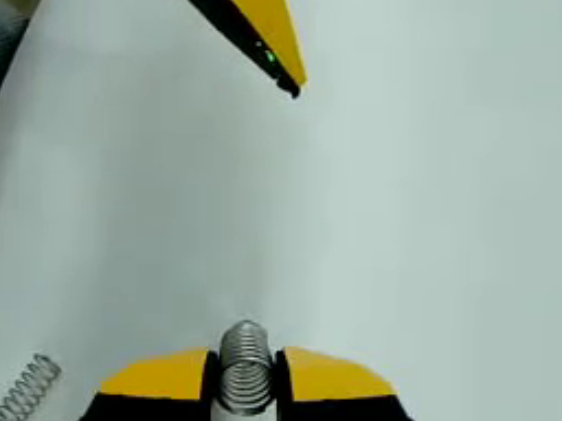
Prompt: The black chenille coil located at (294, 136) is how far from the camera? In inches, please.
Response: Not in frame

Prompt: What distance is the coil located at (246, 362) from the camera at? In inches, please.
Response: 4.6

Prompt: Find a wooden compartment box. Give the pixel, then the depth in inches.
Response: Can't see any wooden compartment box

